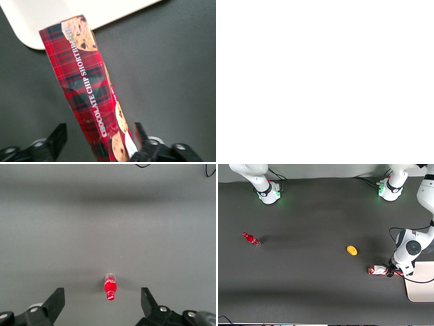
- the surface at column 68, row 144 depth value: 204mm
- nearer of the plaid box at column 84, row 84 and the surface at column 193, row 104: The plaid box at column 84, row 84
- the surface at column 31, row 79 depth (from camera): 191mm
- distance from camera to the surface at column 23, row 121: 196mm
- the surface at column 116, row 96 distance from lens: 202mm
